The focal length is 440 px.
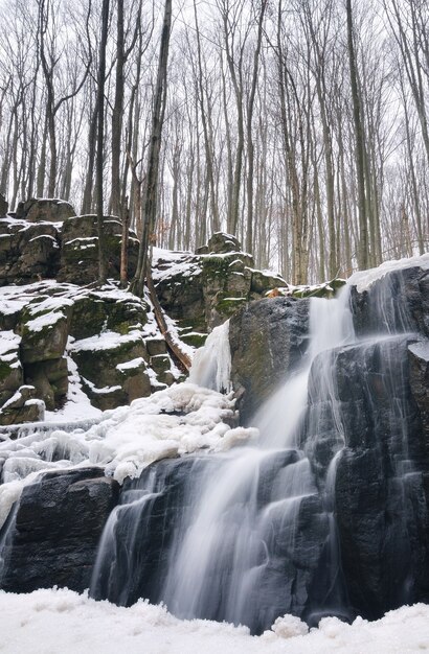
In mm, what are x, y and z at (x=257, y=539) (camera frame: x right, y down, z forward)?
(340, 1668, 3469)

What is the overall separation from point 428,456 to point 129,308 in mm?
7514

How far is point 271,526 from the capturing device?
11.5ft

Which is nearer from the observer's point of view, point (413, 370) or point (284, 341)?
point (413, 370)

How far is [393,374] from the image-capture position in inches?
143

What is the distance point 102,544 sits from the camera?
3.85m

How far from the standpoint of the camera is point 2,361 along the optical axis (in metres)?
7.79

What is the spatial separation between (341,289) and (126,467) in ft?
11.4

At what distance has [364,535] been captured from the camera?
10.3 ft

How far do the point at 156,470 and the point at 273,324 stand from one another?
2560mm

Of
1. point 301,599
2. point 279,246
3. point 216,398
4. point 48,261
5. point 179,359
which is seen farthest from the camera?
point 279,246

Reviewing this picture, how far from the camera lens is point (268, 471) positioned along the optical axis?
3.92m

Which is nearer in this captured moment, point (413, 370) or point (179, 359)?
point (413, 370)

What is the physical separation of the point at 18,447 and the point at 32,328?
3237 mm

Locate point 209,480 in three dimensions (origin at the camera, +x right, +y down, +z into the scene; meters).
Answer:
(-0.04, 1.39, 4.01)

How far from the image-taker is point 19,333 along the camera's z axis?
28.3 ft

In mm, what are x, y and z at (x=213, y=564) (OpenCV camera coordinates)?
(-4, 1845, 3434)

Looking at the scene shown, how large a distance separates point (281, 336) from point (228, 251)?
6.30 metres

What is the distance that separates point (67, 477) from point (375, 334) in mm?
3530

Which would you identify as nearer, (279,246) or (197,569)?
(197,569)

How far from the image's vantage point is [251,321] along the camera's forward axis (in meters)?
6.19

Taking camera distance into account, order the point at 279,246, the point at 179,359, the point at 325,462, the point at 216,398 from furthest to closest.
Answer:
the point at 279,246 > the point at 179,359 > the point at 216,398 > the point at 325,462

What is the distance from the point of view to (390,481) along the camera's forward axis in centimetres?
331
